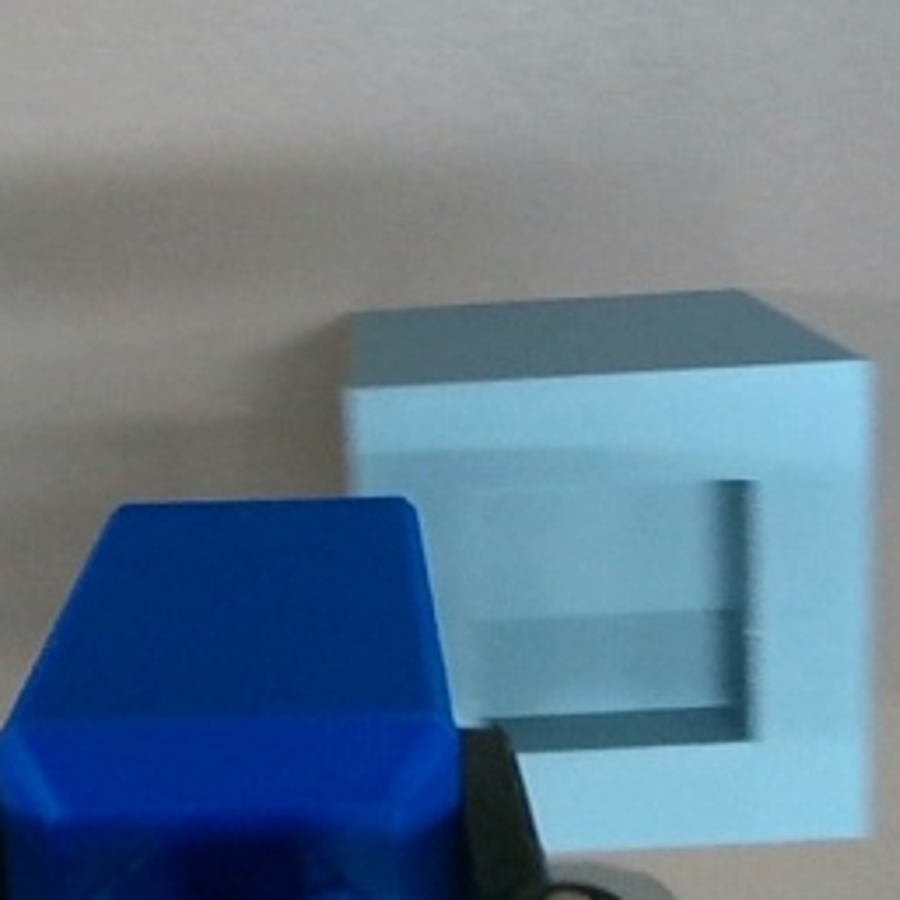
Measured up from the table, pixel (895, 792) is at 0 millimeters.
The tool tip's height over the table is 163 millimeters.
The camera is 307 millimeters above the table.
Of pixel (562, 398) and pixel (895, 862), pixel (895, 862) is lower.
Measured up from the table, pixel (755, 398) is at 78 millimeters.
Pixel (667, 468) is 77 millimeters above the table.
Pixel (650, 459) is 77 millimeters above the table.
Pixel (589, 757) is 78 millimeters above the table.
